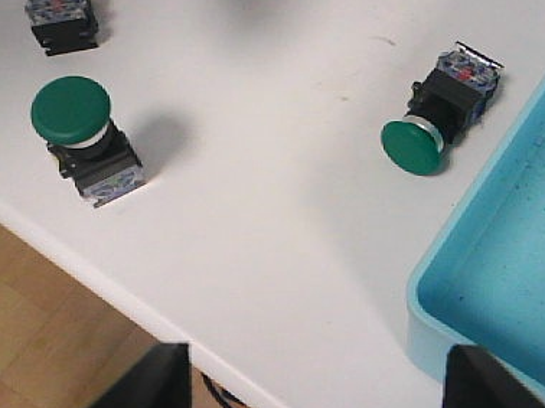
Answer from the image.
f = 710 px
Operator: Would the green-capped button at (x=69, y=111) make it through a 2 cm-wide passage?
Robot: no
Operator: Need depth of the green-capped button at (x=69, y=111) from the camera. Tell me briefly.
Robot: 34.1 cm.
